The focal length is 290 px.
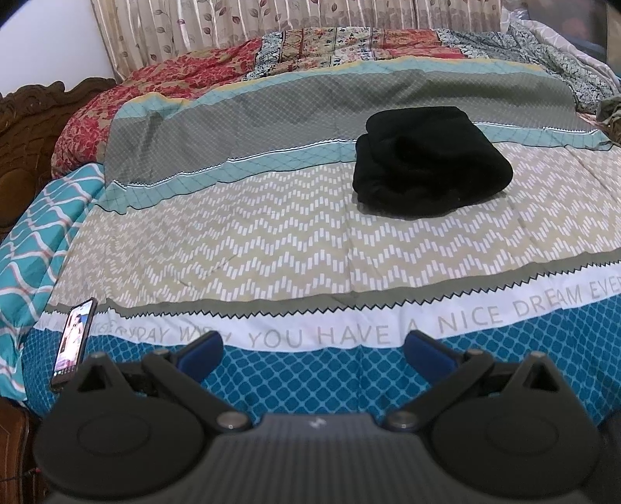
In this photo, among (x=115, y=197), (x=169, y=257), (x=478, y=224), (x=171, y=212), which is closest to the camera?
(x=478, y=224)

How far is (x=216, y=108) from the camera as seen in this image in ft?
2.06

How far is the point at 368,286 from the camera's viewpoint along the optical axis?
0.28 m

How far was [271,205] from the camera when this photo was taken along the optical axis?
1.331 feet

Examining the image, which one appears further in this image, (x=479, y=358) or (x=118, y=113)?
(x=118, y=113)

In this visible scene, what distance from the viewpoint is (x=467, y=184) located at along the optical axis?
31.2 cm

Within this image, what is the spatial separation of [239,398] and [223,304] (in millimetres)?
111

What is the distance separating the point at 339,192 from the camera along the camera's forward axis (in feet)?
1.29

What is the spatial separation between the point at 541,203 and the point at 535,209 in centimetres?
2.5

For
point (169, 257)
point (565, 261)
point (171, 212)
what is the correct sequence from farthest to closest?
point (171, 212), point (169, 257), point (565, 261)

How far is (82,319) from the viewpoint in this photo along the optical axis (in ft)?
1.09

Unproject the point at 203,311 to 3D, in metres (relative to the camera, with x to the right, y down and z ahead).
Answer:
(-0.123, 0.049, 0.293)

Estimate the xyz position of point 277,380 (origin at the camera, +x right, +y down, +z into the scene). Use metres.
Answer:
(-0.033, 0.096, 0.227)

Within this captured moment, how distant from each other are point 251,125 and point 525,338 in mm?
662

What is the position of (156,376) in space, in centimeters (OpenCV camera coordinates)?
(-4.9, 3.4, 7.4)

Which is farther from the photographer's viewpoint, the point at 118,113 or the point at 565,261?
the point at 118,113

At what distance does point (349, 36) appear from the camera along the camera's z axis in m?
0.78

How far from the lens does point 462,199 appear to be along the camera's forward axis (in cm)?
32.4

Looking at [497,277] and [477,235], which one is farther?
[477,235]

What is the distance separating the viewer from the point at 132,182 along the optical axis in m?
0.60

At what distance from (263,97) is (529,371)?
722 millimetres

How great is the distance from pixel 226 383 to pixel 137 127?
29.66 inches

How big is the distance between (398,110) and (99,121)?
0.84m
